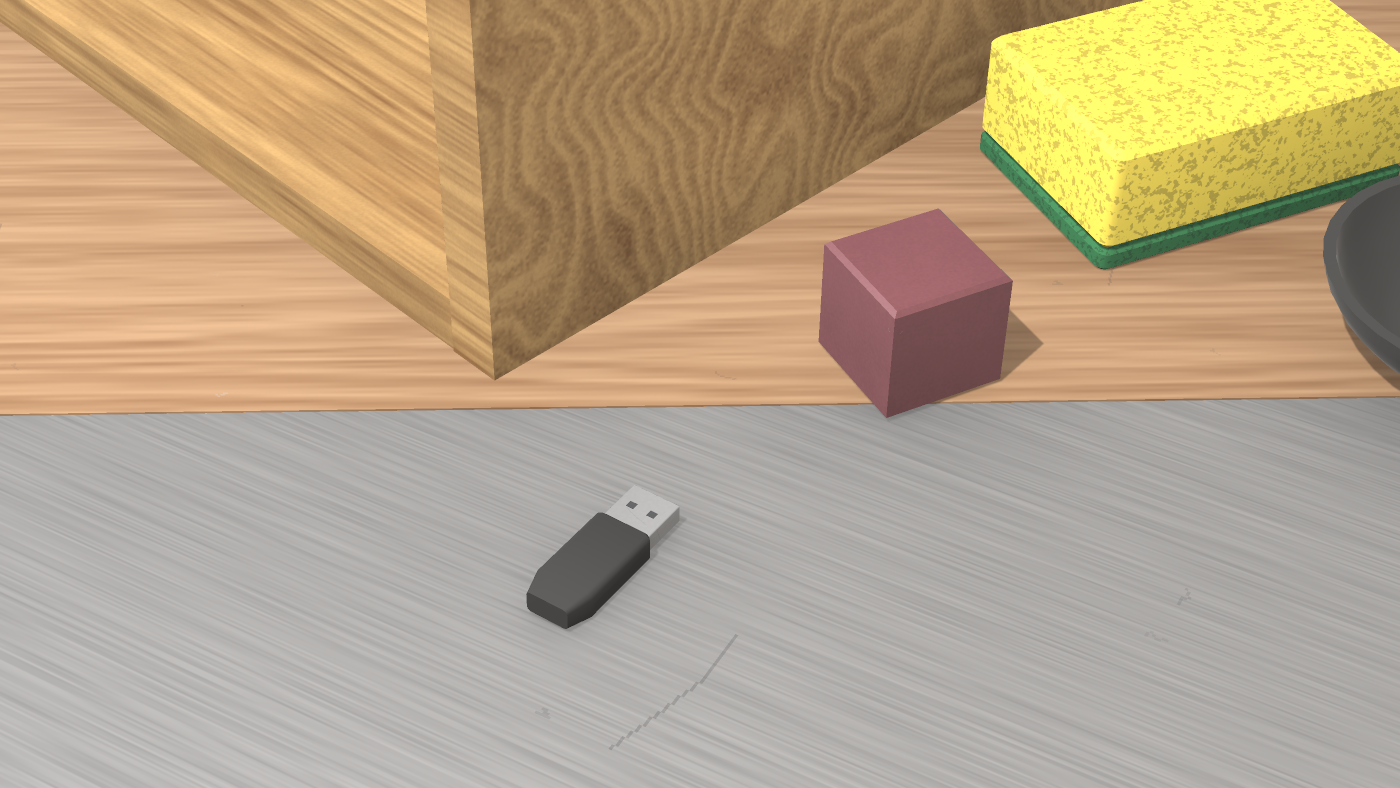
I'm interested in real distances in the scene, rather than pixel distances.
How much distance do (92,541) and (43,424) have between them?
0.138ft

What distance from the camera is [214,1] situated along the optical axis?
60.2 cm

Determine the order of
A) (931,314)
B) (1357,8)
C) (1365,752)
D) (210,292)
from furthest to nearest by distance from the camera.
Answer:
(1357,8) > (210,292) > (931,314) > (1365,752)

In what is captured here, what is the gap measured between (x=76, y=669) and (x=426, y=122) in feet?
0.603

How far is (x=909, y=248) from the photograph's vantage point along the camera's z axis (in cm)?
49.2

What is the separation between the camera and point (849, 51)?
1.773 ft

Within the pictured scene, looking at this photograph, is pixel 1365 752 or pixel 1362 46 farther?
pixel 1362 46

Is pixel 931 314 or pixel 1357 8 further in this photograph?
pixel 1357 8

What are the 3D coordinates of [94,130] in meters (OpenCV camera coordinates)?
(-0.162, -0.070, 0.580)

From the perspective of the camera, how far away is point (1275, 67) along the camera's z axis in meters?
0.544

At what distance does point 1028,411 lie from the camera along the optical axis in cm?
49.7

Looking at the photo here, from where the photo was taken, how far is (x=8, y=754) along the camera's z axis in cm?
41.7

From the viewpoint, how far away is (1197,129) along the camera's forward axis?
0.522 m

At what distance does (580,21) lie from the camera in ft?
1.523

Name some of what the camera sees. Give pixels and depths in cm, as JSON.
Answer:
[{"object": "cube", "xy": [913, 311], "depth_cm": 47.5}]

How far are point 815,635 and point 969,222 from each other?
150 millimetres

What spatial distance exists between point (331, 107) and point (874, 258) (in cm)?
16.0

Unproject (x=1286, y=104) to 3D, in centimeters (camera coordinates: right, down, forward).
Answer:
(14.3, -7.1, 53.1)
